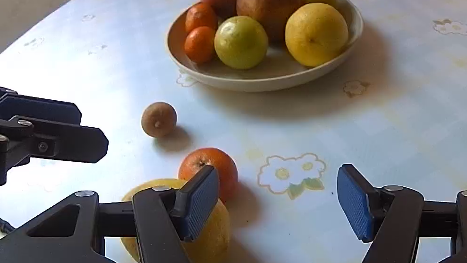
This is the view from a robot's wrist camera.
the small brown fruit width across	2.9 centimeters
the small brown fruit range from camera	26.1 centimeters
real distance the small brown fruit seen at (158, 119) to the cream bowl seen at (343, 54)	16.2 centimeters
